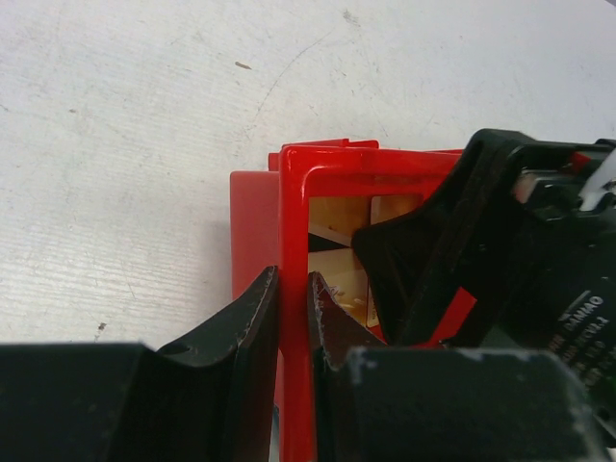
Question: Assess if pixel 410,242 is at a larger distance from the camera than pixel 369,359. (Y/N)
Answer: Y

Question: how far away is pixel 94,326 from pixel 263,192
Give it in cm.
Answer: 12.6

Question: Please report how much more distance separates the camera from pixel 574,138 than from pixel 336,309. Give it in cm.
Answer: 34.1

Question: How far is pixel 263,192 from me, looking through this camera? Give it in cm.
Answer: 16.8

Question: Is it pixel 106,34 or pixel 94,326 that's farther from the camera?
Answer: pixel 106,34

